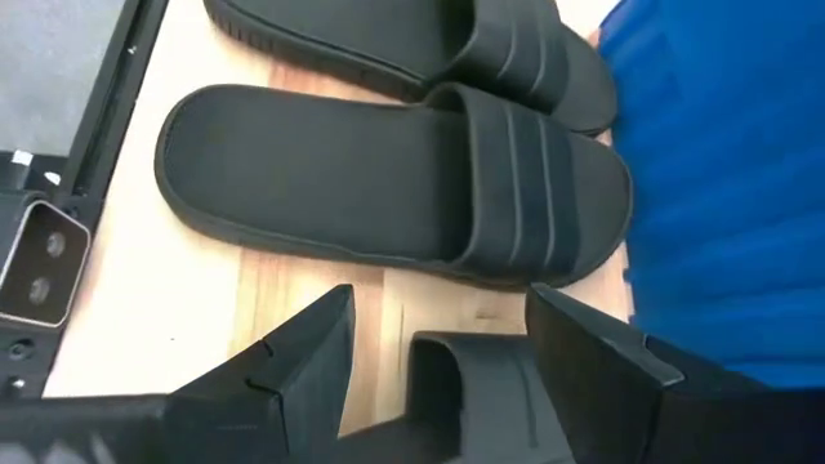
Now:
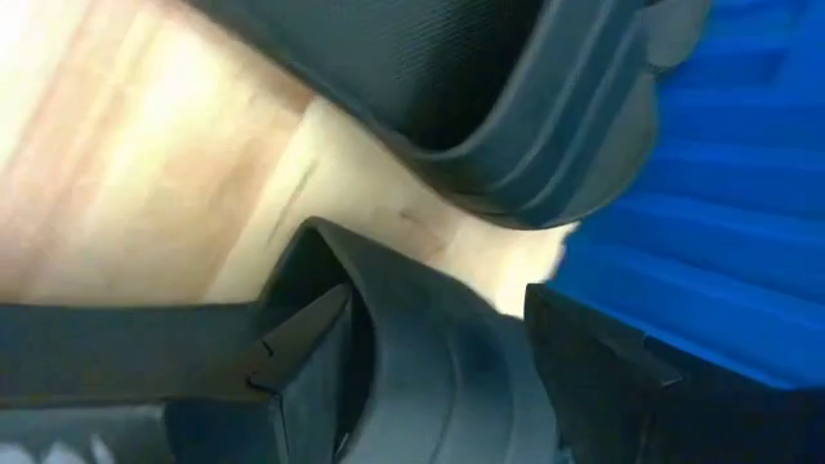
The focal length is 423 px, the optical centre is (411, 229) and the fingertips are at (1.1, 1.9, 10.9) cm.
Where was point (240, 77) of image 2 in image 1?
[338, 280]
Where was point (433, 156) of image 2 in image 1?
[463, 261]
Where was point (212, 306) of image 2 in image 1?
[380, 426]
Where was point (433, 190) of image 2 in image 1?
[489, 290]
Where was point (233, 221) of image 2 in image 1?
[370, 363]
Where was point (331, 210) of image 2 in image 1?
[427, 327]
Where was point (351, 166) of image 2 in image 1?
[426, 299]
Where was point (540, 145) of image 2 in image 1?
[519, 223]
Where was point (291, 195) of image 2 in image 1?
[399, 332]
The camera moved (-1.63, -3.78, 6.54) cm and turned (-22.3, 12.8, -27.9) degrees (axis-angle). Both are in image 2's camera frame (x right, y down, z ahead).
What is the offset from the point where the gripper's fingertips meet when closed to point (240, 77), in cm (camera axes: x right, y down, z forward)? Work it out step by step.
Same point in image 1: (338, 280)
Lens distortion: small
Without the rotation = (338, 280) rotated by (22.3, -12.8, 27.9) degrees = (257, 45)
Parallax in y = 45 - 77 = -32 px
Pixels from centre = 45 - 229 = -184 px
Depth = (focal length * move down - pixels from centre * move ahead) / parallax = (423 * (-3.78) - (-184) * 6.54) / (-32) = (-1598.94 - (-1203.36)) / (-32) = -395.58 / (-32) = 12.4 cm
Right of the camera = (x - centre x) * depth / focal length = (240 - 411) * 12.4 / 423 = -5.0 cm
Down from the camera = (y - centre y) * depth / focal length = (77 - 229) * 12.4 / 423 = -4.5 cm
Offset = (right, down, depth) - fingertips = (-5.0, -4.5, 12.4) - (1.1, 1.9, 10.9) = (-6.1, -6.4, 1.5) cm
Would the fingertips close on that exact spot? no
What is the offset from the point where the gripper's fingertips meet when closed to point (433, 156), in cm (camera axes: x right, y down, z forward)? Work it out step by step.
Same point in image 1: (463, 261)
Lens distortion: small
Without the rotation = (463, 261) rotated by (22.3, -12.8, 27.9) degrees = (390, 96)
Parallax in y = 96 - 156 = -60 px
Pixels from centre = 96 - 229 = -133 px
Depth = (focal length * move down - pixels from centre * move ahead) / parallax = (423 * (-3.78) - (-133) * 6.54) / (-60) = (-1598.94 - (-869.82)) / (-60) = -729.12 / (-60) = 12.2 cm
Right of the camera = (x - centre x) * depth / focal length = (433 - 411) * 12.2 / 423 = 0.6 cm
Down from the camera = (y - centre y) * depth / focal length = (156 - 229) * 12.2 / 423 = -2.1 cm
Offset = (right, down, depth) - fingertips = (0.6, -2.1, 12.2) - (1.1, 1.9, 10.9) = (-0.5, -4.0, 1.3) cm
Would the fingertips close on that exact spot? no
